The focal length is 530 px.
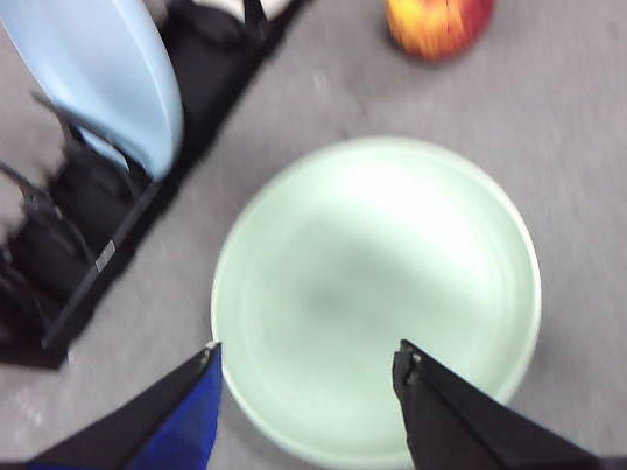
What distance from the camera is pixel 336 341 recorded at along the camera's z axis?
339 millimetres

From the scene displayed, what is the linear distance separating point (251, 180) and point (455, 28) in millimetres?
176

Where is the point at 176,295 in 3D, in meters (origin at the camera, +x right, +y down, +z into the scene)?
(-0.103, 0.046, 0.395)

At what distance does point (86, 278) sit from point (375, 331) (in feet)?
0.739

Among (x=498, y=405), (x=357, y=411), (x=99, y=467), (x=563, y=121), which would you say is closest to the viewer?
(x=99, y=467)

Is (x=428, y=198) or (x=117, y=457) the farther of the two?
(x=428, y=198)

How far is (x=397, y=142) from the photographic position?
37.4 cm

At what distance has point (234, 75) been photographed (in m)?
0.423

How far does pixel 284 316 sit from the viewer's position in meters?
0.357

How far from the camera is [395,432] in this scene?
0.984ft

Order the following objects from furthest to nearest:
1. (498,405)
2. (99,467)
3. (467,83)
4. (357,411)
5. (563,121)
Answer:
1. (467,83)
2. (563,121)
3. (357,411)
4. (498,405)
5. (99,467)

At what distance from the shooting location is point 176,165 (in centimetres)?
41.4

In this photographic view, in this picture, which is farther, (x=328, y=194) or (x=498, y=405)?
(x=328, y=194)

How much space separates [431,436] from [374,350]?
0.740ft

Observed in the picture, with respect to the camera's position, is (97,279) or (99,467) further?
(97,279)

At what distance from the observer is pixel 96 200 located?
438 mm

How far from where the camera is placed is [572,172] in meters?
0.324

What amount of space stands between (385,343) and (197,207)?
186 millimetres

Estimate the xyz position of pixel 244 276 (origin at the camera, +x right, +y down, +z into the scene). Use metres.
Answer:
(-0.048, 0.029, 0.361)

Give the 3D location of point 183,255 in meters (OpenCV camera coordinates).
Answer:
(-0.100, 0.016, 0.405)

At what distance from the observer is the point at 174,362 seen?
0.377m

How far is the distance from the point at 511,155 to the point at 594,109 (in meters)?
0.056

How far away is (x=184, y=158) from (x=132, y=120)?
0.048m
